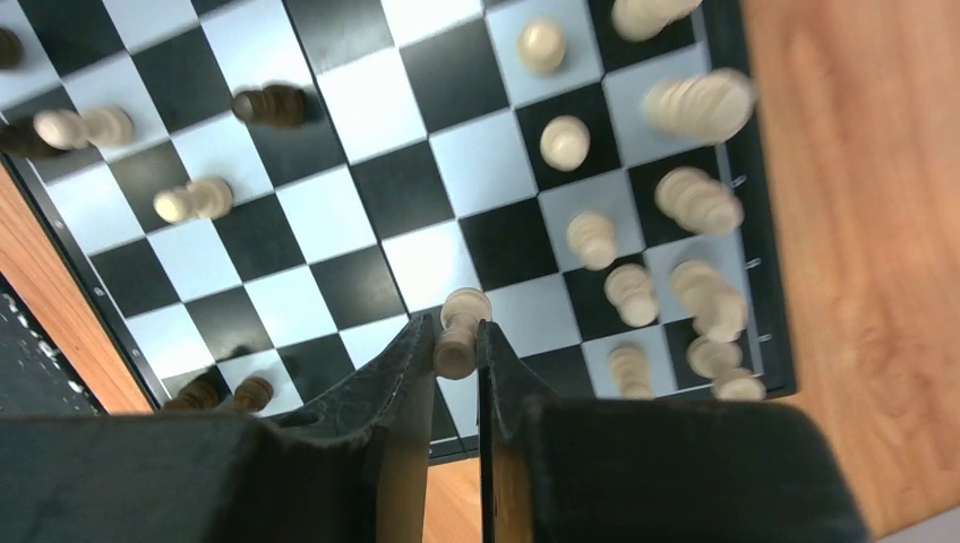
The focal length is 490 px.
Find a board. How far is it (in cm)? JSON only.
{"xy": [404, 200], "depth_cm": 18.4}
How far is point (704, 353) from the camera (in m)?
0.183
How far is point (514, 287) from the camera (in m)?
0.191
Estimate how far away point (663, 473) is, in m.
0.031
